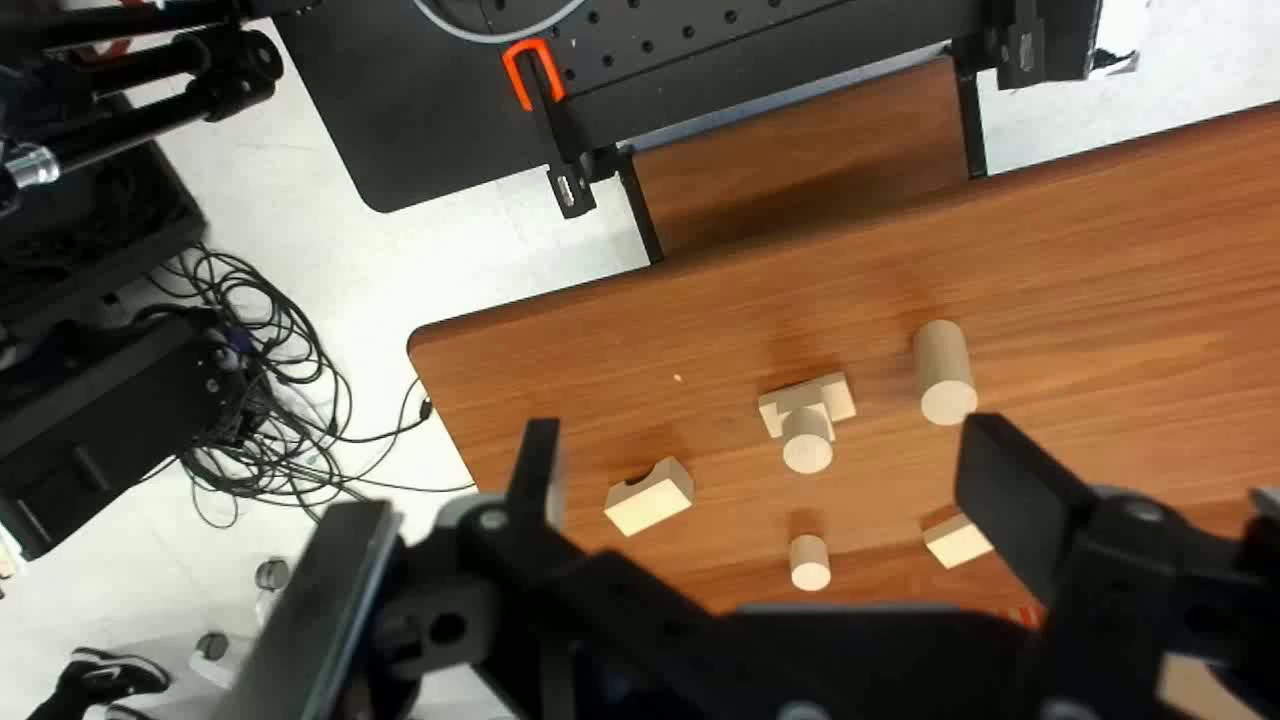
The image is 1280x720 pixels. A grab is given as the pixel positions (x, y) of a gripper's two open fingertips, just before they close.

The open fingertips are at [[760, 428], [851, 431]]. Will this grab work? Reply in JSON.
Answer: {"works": true}

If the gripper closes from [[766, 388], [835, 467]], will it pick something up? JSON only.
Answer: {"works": true}

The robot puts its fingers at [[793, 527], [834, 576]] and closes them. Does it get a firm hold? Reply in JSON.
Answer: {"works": true}

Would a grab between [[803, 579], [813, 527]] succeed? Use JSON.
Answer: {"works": true}

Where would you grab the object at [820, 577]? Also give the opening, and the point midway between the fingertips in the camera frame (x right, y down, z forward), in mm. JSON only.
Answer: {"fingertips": [[778, 553], [841, 553]], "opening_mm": 49, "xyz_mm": [134, 153, 587]}

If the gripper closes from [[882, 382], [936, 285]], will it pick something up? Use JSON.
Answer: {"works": false, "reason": "slips"}

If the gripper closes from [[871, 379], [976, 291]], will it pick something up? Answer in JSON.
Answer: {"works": false, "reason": "slips"}

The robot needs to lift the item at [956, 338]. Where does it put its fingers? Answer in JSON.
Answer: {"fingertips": [[897, 402], [979, 338]]}

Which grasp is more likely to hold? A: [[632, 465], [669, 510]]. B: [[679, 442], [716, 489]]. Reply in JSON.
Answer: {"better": "A", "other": "slips"}

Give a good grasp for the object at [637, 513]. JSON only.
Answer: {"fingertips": [[599, 482], [704, 495]]}

